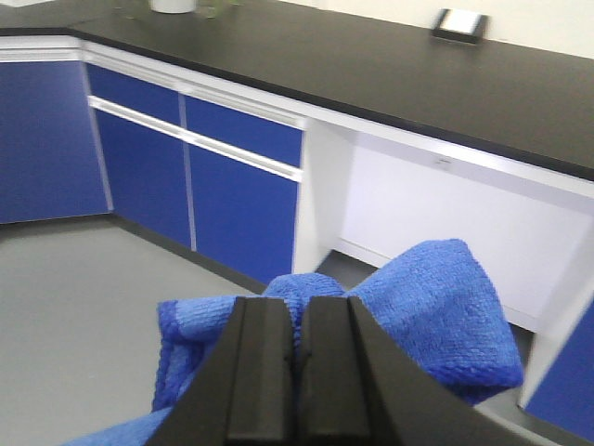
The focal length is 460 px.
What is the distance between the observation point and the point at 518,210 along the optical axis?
49.61 inches

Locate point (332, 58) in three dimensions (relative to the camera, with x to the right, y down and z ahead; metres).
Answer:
(0.094, -0.387, 1.189)

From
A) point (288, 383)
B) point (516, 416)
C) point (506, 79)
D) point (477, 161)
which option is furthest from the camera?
point (516, 416)

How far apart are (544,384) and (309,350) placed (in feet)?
3.923

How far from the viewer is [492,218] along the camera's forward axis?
4.309ft

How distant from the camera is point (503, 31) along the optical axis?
4.549 feet

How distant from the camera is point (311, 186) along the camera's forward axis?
4.032 ft

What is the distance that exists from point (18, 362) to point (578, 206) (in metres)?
1.542

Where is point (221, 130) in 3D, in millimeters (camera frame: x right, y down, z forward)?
(-199, -206, 1224)

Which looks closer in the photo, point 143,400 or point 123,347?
point 143,400

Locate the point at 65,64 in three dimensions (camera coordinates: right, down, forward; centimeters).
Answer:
(-68.6, -42.6, 137.6)

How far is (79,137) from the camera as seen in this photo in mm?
1520

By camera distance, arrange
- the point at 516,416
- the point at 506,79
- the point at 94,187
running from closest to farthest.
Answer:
1. the point at 506,79
2. the point at 516,416
3. the point at 94,187

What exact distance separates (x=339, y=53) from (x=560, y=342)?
872 millimetres

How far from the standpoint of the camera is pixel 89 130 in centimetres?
151.4

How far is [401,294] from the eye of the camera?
0.448ft

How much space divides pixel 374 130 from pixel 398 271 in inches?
33.16

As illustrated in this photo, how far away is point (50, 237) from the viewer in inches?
67.34

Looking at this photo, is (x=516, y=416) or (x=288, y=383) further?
(x=516, y=416)

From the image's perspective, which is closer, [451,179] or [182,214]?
[451,179]

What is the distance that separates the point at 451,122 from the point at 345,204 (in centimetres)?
68.3

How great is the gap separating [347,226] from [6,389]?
110.2 centimetres

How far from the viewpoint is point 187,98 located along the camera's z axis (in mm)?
1232
